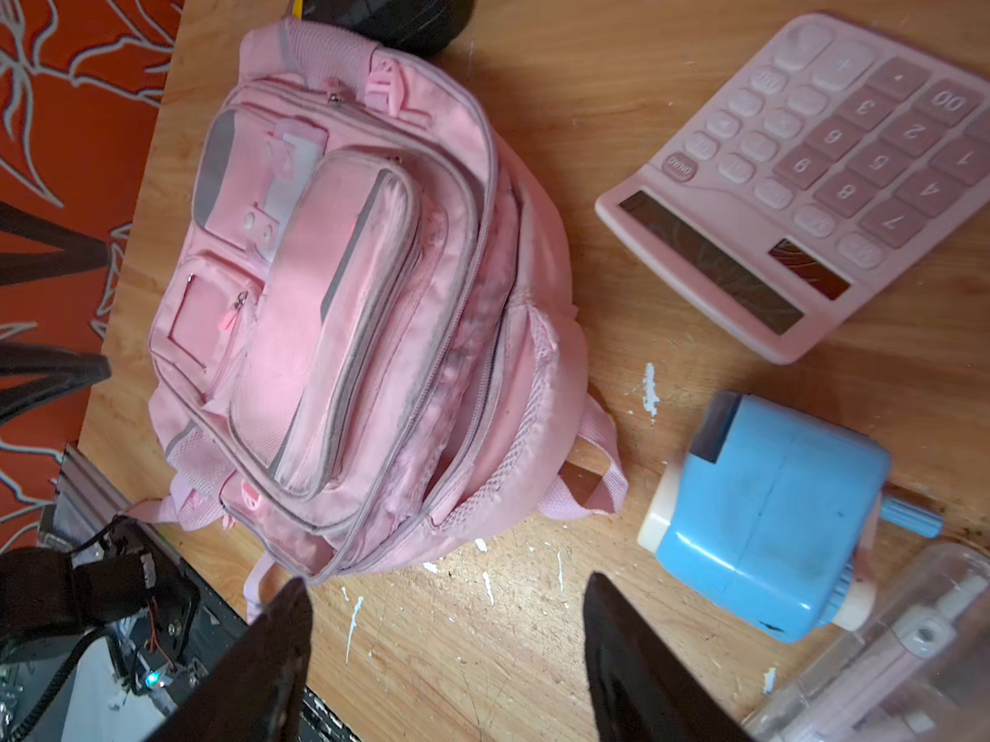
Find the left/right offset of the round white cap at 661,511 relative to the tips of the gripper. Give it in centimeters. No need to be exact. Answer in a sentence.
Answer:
The left-right offset of the round white cap at 661,511 with respect to the end effector is 10 centimeters to the right.
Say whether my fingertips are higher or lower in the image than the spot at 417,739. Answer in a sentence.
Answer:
The fingertips are higher in the image.
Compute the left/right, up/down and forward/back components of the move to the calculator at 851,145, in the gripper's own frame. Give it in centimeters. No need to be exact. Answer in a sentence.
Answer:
The TCP reaches the calculator at 851,145 after a tool-frame translation of 19 centimeters to the right, 8 centimeters up and 15 centimeters forward.
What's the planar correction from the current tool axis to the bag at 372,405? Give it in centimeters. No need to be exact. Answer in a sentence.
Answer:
To line the gripper up with the bag at 372,405 in its own frame, it should move 4 centimeters to the left and 5 centimeters down.
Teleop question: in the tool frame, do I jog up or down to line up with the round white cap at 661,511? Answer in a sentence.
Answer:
In the end effector's frame, pointing straight at the round white cap at 661,511 requires the gripper to move down.
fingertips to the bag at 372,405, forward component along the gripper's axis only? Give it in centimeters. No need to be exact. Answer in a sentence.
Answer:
The gripper's remaining advance to be level with the bag at 372,405 is 15 centimeters.
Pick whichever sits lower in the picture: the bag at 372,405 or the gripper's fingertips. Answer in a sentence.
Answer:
In the picture, the gripper's fingertips appear lower than the bag at 372,405.
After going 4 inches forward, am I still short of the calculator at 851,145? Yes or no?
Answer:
Yes
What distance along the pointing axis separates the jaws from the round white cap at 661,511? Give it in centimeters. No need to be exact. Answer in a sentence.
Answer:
The along-axis distance from the fingertips to the round white cap at 661,511 works out to 8 centimeters.
